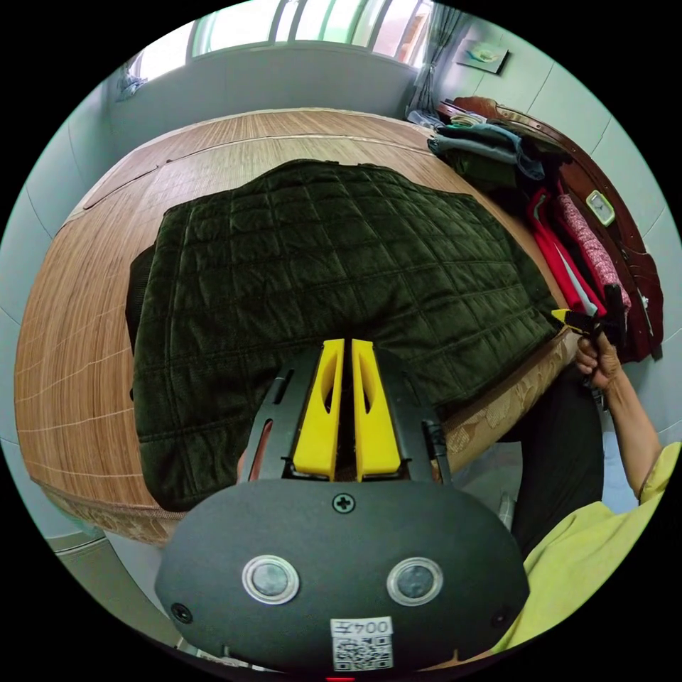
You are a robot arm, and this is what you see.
nearer the camera, the spot at (221, 284) or the spot at (209, 192): spot at (221, 284)
sensor-to-spot at (310, 195) distance (centimeters): 22.2
the spot at (422, 335) distance from viewpoint (centimeters): 16.8
sensor-to-spot at (401, 229) distance (centimeters): 22.6
measured distance the spot at (408, 268) to the spot at (251, 413) (centimeters): 20.0
the spot at (209, 192) / the spot at (401, 229) distance (centimeters): 34.4
the spot at (422, 335) to the spot at (221, 284) straight line (centimeters): 18.6
